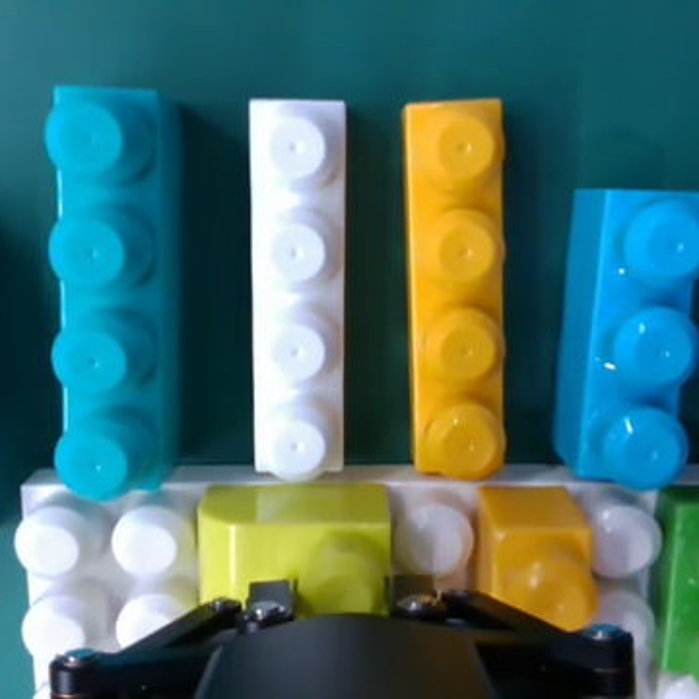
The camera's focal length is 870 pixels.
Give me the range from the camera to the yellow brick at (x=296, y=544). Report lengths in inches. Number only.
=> 9.9
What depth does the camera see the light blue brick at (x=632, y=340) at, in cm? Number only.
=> 26.6
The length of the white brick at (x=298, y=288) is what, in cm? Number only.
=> 12.2
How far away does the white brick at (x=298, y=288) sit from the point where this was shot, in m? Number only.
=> 0.284
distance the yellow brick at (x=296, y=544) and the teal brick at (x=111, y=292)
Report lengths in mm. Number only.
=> 94
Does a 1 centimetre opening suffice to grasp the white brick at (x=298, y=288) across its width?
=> No.
